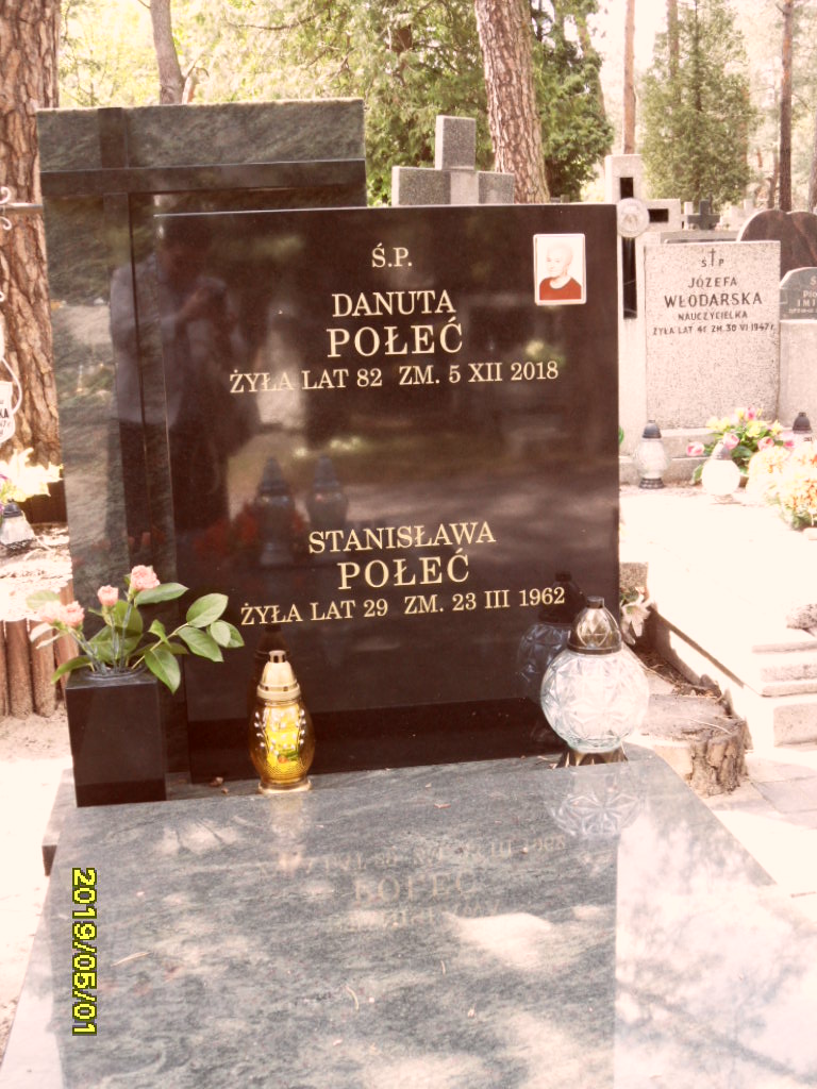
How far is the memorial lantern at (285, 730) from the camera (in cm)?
215.8
